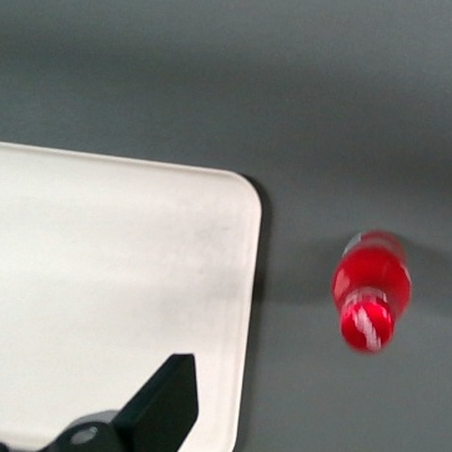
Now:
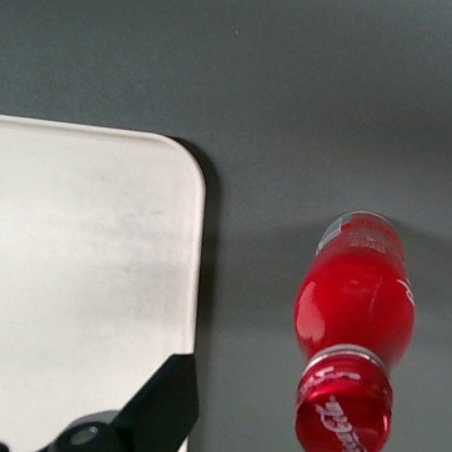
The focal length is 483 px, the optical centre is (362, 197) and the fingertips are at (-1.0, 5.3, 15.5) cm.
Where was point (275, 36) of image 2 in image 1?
[314, 103]
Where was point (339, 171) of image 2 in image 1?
[359, 199]
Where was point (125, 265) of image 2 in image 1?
[199, 268]
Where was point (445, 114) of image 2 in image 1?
[436, 158]
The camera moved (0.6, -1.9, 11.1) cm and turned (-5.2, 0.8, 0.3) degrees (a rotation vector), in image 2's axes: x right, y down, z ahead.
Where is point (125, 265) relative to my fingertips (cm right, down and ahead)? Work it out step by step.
Match in image 1: (199, 268)
Lens distortion: small
Without the rotation = (199, 268) rotated by (5.2, -0.8, -0.3) degrees = (193, 225)
Disparity in x = 193 - 125 = 68 px
Pixels from centre = 193 - 362 = -169 px
Depth = (focal length × move right - pixels from centre × move ahead) / disparity = (483 × 0.6 - (-169) × 11.1) / 68 = (289.8 - (-1875.9)) / 68 = 2165.7 / 68 = 31.8 cm
Right of the camera = (x - centre x) × depth / focal length = (125 - 362) × 31.8 / 483 = -15.6 cm
Down from the camera = (y - centre y) × depth / focal length = (265 - 197) × 31.8 / 483 = 4.5 cm
Offset = (right, down, depth) - fingertips = (-15.6, 4.5, 31.8) - (-1.0, 5.3, 15.5) = (-14.6, -0.8, 16.3) cm
Between the fingers? no
